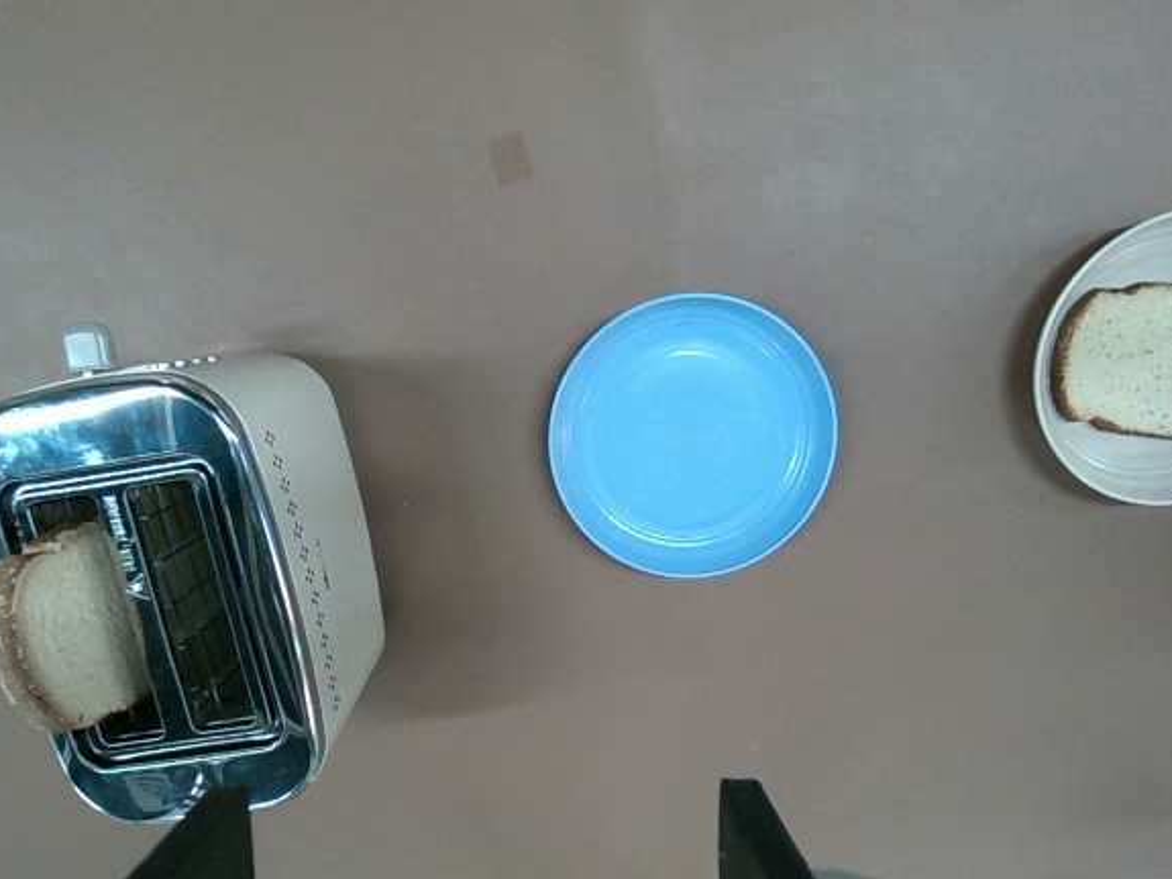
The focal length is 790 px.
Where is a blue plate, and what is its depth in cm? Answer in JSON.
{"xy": [694, 412], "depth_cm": 55.6}
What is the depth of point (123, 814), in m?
0.44
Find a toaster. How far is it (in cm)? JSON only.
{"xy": [210, 463], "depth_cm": 39.3}
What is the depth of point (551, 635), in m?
0.61
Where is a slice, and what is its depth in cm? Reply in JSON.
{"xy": [66, 637], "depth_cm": 39.2}
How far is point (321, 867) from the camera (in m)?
0.66
